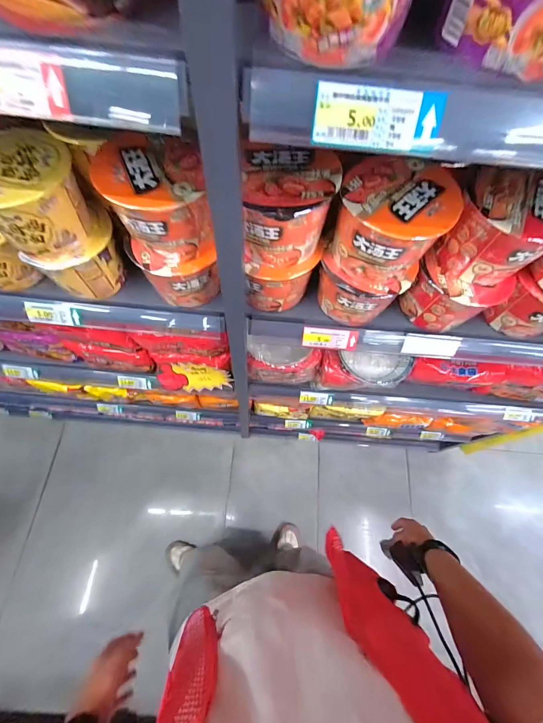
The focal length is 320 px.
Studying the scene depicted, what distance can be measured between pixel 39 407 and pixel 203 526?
2.884ft

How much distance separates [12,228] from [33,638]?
1.701m

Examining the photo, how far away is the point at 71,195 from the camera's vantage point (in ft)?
1.298

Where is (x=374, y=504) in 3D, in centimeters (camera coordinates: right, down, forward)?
(45.4, 63.2, 140.6)

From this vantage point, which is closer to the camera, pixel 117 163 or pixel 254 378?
pixel 117 163

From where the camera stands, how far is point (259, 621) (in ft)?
1.371

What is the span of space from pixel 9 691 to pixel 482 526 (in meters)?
2.007

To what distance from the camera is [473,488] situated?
4.940 ft

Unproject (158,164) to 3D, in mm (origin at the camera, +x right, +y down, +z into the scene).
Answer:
(-132, -231, 372)

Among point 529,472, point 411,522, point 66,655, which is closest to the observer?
point 411,522

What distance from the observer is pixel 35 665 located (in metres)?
1.256

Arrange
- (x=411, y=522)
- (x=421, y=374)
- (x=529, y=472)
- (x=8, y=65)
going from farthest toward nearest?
(x=529, y=472) > (x=421, y=374) > (x=411, y=522) > (x=8, y=65)

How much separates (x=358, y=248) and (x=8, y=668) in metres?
1.927

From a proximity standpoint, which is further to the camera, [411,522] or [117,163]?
[411,522]

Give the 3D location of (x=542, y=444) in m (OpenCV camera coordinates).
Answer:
(1.321, 0.404, 1.550)

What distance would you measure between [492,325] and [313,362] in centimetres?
34.8

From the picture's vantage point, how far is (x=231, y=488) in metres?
1.437

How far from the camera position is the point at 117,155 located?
371 mm

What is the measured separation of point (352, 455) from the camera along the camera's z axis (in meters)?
1.460

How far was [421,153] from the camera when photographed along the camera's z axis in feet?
0.824

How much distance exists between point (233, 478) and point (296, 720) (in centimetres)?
123.8

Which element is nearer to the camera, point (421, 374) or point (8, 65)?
point (8, 65)

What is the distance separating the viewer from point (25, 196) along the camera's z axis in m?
0.355
